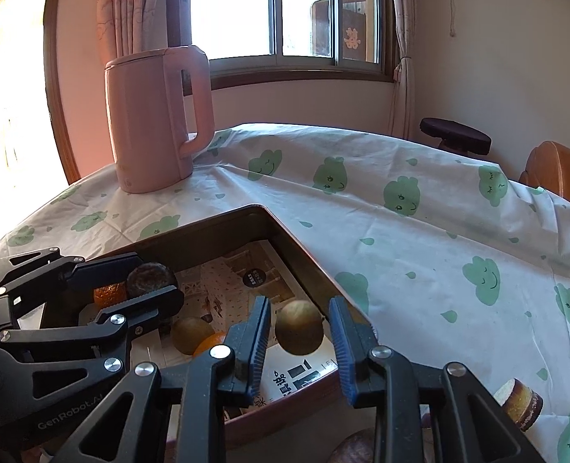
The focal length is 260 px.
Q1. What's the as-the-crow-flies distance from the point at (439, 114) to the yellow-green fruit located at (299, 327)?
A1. Approximately 2509 mm

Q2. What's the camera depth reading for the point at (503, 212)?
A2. Approximately 213 mm

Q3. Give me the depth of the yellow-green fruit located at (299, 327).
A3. Approximately 101 mm

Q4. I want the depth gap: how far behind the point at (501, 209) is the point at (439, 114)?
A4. Approximately 1634 mm

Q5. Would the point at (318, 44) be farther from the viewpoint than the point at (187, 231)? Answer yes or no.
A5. Yes

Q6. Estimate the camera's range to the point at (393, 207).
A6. Approximately 273 mm

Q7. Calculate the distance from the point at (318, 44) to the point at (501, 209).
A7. Approximately 1673 mm

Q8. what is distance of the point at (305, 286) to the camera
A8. Approximately 186 mm

